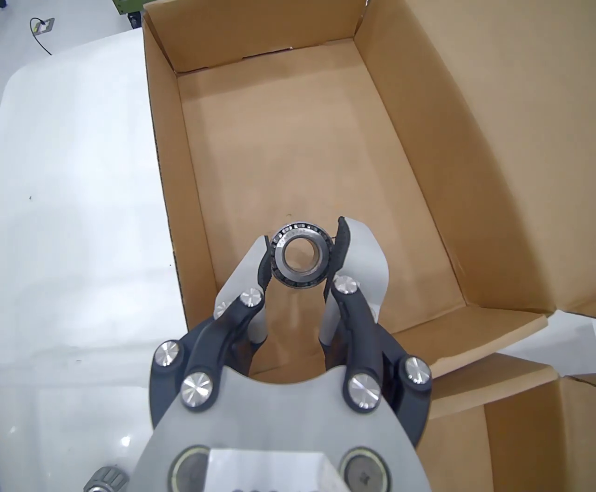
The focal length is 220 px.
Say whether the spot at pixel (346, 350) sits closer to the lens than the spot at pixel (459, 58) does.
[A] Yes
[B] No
[A] Yes
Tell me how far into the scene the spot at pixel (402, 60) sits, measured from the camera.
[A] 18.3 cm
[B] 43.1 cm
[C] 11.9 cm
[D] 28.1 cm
[A] 18.3 cm
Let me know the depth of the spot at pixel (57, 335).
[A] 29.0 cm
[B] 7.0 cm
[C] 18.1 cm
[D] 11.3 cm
[C] 18.1 cm
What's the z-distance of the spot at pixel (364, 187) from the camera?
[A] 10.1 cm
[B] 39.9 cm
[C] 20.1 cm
[C] 20.1 cm
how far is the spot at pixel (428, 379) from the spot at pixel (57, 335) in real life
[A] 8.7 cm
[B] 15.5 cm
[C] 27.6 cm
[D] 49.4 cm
[C] 27.6 cm
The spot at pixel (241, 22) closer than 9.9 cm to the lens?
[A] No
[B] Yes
[A] No
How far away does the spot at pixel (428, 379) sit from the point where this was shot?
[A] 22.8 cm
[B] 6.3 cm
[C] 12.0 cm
[B] 6.3 cm
